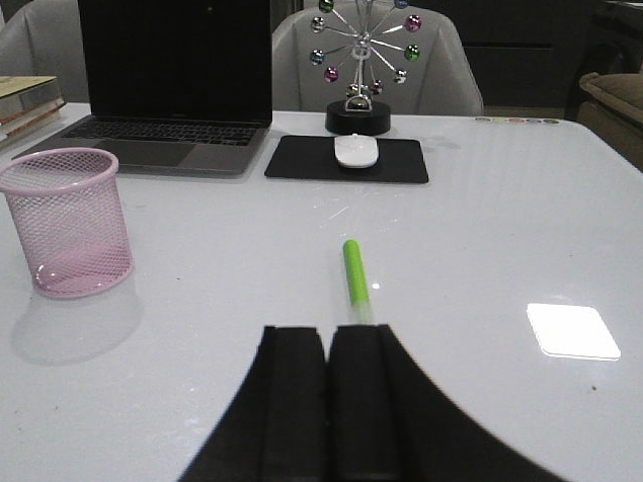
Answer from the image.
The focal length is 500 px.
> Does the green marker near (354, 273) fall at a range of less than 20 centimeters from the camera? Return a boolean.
False
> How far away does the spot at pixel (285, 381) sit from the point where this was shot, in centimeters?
9.4
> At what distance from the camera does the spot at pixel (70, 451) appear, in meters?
0.288
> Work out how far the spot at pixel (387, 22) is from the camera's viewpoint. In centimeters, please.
101.5
